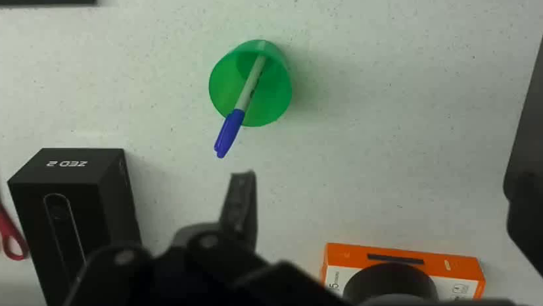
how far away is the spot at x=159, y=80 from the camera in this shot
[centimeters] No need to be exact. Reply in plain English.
Looking through the camera, the spot at x=159, y=80 is about 54 cm away.
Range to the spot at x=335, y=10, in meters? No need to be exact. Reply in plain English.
The distance between the lens and the spot at x=335, y=10 is 0.48 m.
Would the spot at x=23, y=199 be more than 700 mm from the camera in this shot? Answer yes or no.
no
